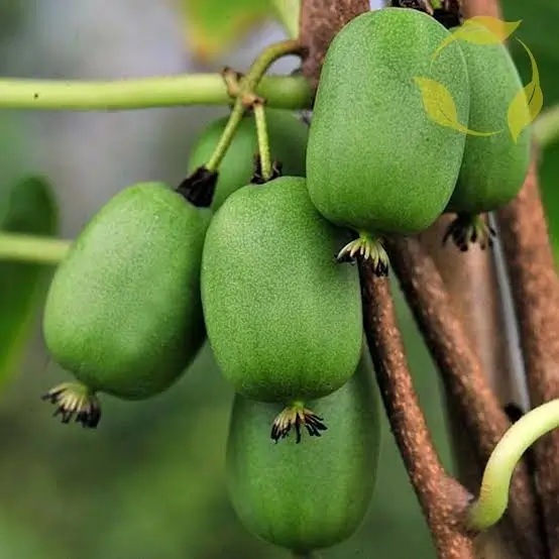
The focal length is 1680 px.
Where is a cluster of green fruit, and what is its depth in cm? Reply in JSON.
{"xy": [286, 266], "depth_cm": 21.2}
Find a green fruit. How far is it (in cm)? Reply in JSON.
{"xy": [278, 296], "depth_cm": 21.1}
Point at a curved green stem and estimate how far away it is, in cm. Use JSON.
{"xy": [249, 95], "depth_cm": 23.6}
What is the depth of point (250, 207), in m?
0.218
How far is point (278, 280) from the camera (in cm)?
21.2
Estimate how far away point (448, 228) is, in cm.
23.8
